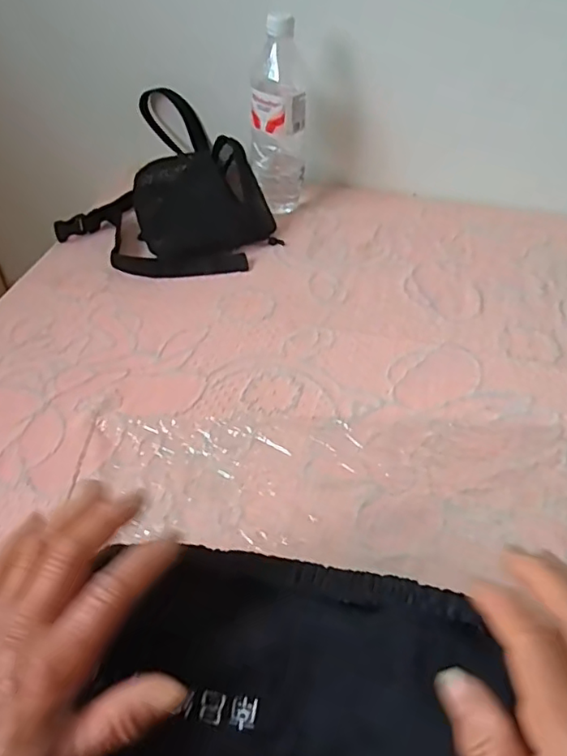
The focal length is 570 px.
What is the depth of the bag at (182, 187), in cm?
76.9
